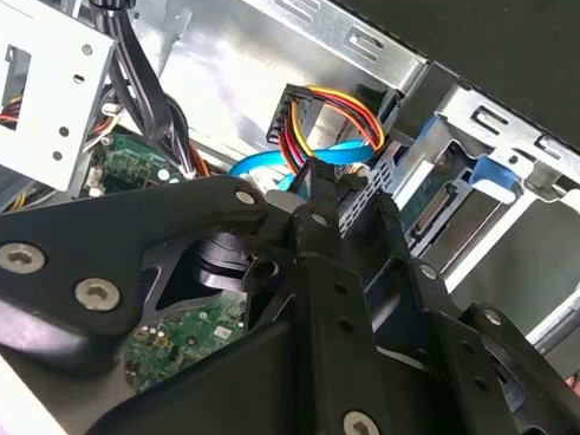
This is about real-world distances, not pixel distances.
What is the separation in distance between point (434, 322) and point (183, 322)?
33.6 centimetres

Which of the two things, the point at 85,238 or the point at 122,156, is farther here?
the point at 122,156

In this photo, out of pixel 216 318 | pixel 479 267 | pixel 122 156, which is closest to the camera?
pixel 479 267

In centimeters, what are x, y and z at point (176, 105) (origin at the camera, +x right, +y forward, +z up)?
(-6.1, 25.9, 6.1)

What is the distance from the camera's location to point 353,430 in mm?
62

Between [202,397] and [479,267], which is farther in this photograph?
[479,267]

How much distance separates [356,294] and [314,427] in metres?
0.03

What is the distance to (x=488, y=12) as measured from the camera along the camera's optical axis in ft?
0.41

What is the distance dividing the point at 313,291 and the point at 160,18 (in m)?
0.20

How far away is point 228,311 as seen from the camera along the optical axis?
1.290 ft

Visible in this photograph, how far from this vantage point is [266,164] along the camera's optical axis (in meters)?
0.21

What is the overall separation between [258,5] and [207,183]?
0.189ft

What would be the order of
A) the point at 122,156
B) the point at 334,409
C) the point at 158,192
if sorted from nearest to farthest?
the point at 334,409 → the point at 158,192 → the point at 122,156

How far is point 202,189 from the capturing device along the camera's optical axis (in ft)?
0.35

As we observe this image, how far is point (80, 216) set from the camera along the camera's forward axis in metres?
0.08

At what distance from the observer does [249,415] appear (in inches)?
2.59

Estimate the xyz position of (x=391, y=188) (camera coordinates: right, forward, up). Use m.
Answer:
(0.043, 0.197, 0.012)

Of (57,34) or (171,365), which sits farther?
(171,365)

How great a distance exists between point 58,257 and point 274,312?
0.04 metres

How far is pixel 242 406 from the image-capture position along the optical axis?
6.7cm

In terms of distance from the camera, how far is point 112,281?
73 millimetres

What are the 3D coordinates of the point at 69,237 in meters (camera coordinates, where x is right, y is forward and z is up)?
(-0.036, 0.077, -0.003)
